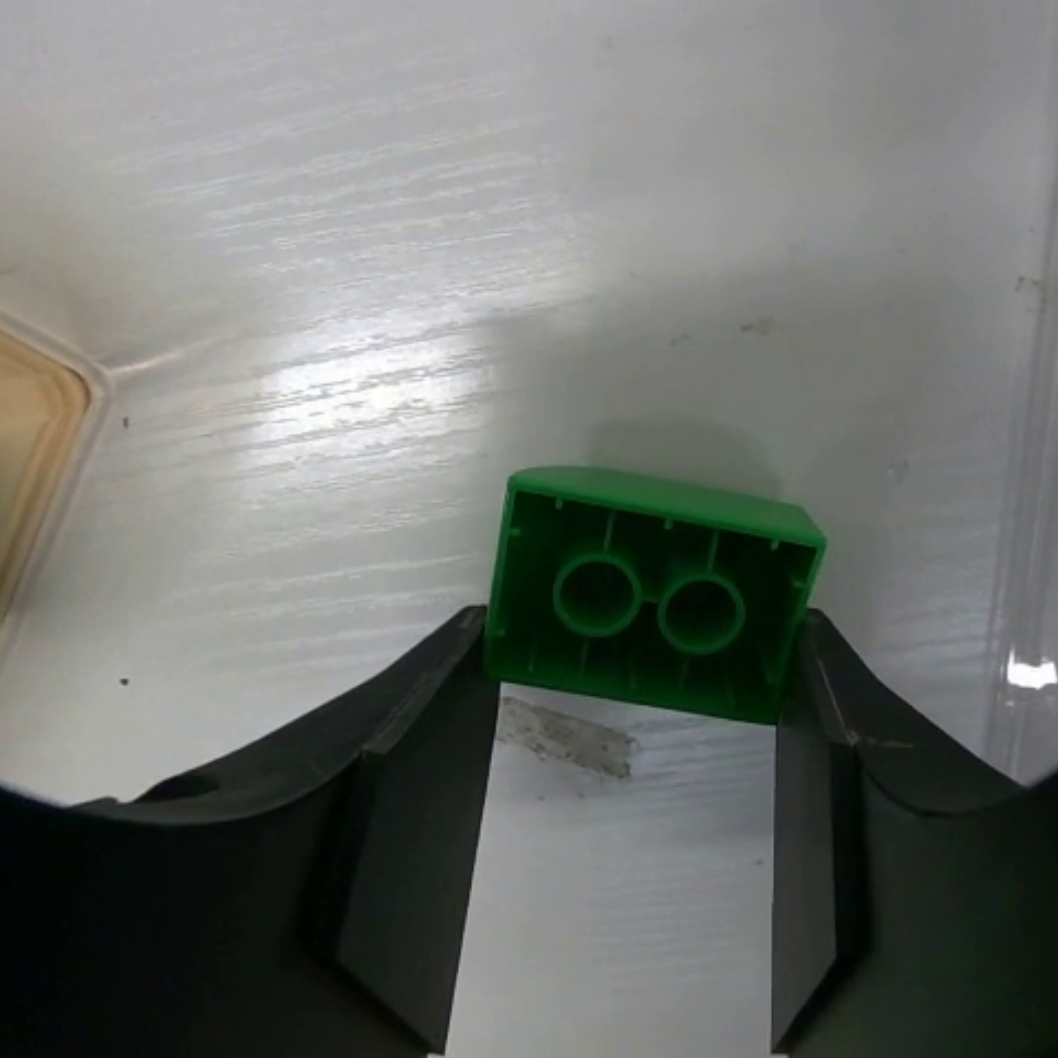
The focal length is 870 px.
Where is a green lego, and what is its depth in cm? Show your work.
Location: (640, 589)
Edge pixels: (496, 564), (800, 616)
Size in pixels = sqrt((800 - 496)^2 + (616 - 564)^2) = 308 px
Actual size: about 4.7 cm
Distance = focal length * actual size / size in pixels = 870 * 4.7 / 308 = 13.3 cm
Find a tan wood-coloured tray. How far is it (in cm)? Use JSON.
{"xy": [14, 402], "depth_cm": 14.5}
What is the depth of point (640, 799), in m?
0.167
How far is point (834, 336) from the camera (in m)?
0.141
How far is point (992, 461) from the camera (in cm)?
14.7
